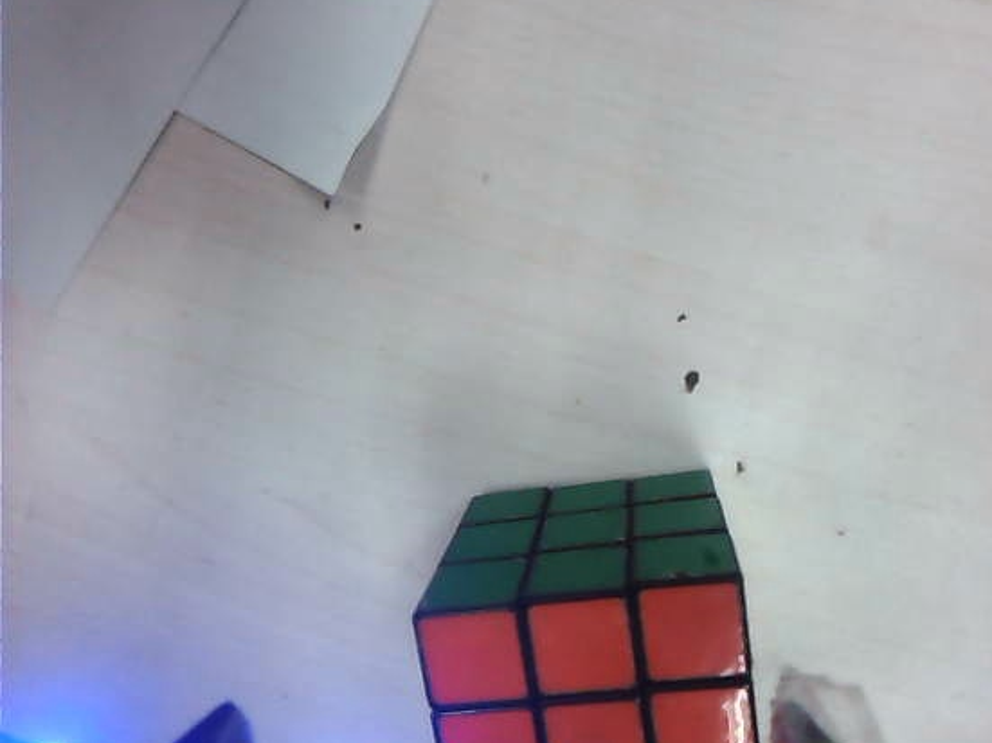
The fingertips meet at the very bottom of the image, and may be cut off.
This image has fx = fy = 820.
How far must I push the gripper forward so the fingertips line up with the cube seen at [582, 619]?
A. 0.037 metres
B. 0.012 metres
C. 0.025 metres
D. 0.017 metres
A
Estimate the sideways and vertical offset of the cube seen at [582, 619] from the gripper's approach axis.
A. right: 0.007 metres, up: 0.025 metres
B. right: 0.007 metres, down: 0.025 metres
B
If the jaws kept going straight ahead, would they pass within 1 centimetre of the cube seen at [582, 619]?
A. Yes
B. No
B
